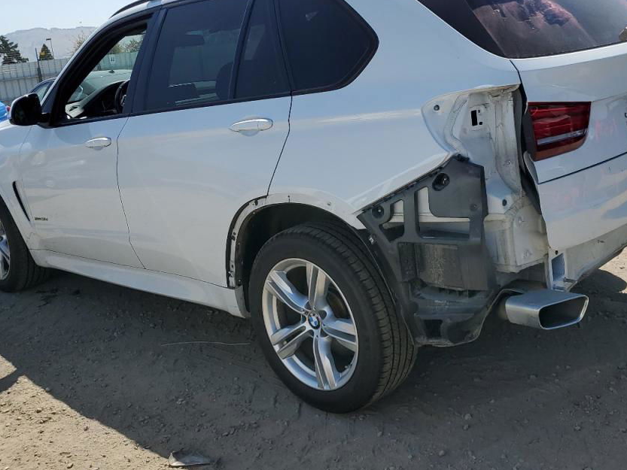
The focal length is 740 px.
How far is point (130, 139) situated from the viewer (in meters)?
4.05

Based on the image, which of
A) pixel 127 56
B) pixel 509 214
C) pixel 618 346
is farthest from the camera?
pixel 127 56

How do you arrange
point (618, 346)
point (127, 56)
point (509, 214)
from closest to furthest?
point (509, 214) < point (618, 346) < point (127, 56)

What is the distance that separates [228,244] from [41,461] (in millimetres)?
1301

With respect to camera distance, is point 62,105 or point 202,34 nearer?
point 202,34

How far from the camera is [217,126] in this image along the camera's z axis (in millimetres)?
3565

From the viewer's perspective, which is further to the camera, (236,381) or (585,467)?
(236,381)

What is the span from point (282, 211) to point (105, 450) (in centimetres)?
137

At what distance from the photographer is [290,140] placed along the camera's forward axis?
10.7ft

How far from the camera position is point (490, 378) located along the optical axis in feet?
11.9

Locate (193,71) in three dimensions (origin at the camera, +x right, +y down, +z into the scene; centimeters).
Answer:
(-64, -87, 386)

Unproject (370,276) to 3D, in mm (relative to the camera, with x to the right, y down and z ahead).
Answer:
(240, 172, 3110)

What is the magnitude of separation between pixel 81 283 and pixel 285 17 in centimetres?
325

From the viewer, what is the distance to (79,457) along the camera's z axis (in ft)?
11.4

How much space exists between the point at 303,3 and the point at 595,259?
176 cm

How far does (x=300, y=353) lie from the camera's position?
3.64 m

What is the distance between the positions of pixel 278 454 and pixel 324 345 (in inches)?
20.1

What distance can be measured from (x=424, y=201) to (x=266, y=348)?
1.20m

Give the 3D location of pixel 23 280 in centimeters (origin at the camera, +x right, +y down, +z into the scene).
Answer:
(-218, 34, 560)

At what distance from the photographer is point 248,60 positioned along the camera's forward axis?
3554 millimetres

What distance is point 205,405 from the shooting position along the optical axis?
3.76 metres

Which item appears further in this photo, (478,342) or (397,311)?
(478,342)

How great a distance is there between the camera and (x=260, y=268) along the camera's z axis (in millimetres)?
3495
